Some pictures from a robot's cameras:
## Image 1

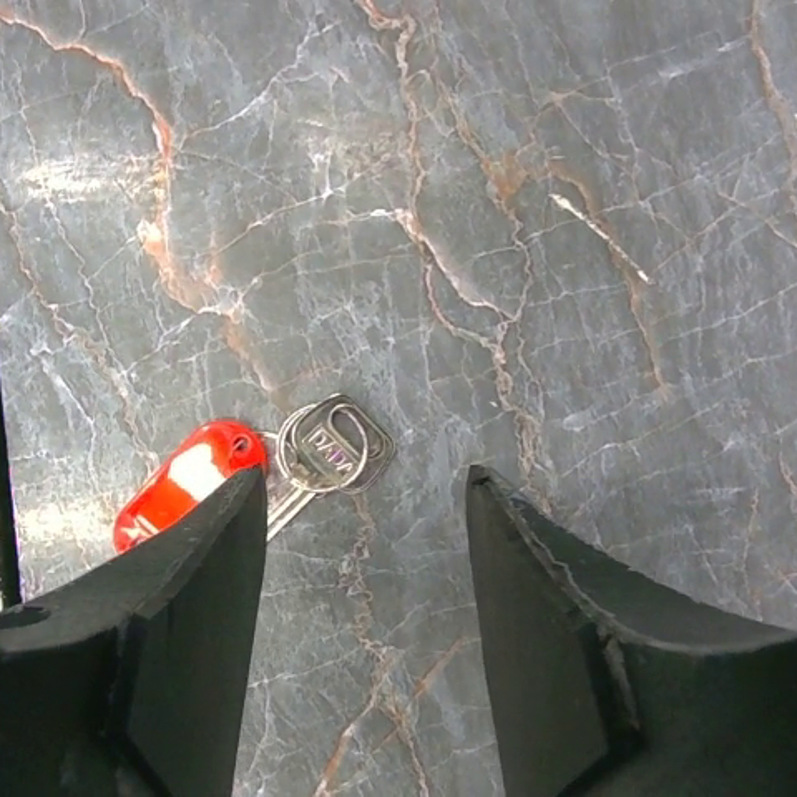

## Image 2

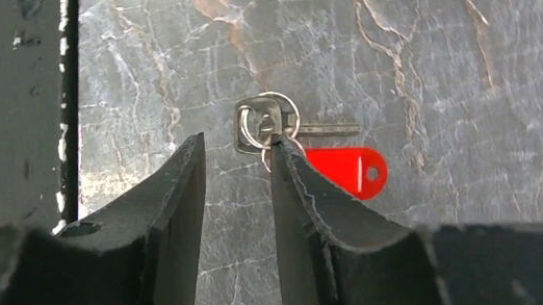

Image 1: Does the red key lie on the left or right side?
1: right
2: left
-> 2
